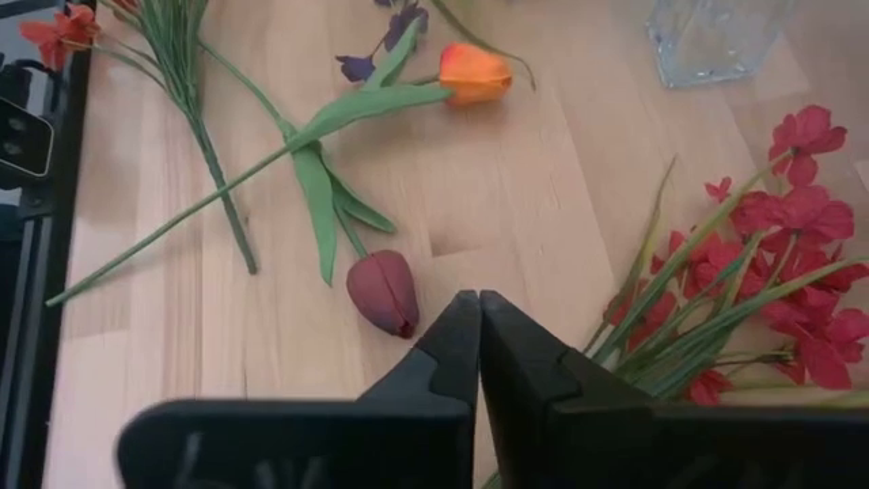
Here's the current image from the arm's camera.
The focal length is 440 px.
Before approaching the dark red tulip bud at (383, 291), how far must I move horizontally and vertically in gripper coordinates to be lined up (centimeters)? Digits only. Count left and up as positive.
[3.4, -4.0]
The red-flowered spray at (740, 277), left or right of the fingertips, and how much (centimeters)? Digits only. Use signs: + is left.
-13.4
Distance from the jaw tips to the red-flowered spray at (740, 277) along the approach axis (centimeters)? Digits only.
9.1
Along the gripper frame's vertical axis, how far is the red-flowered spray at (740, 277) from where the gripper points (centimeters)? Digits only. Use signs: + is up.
-3.3
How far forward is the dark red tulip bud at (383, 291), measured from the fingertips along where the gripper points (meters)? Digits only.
0.091
